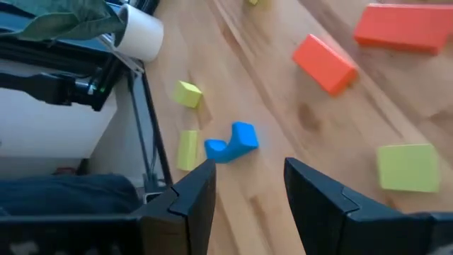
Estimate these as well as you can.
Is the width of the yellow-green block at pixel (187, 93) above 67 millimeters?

no

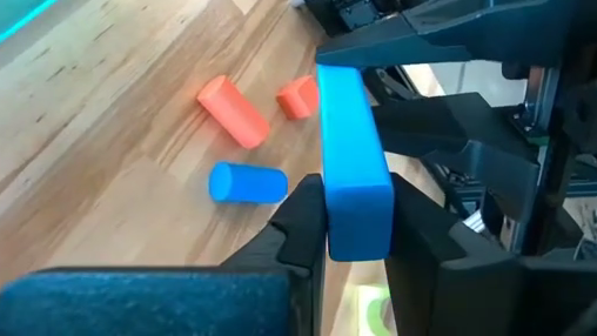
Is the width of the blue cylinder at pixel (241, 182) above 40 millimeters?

no

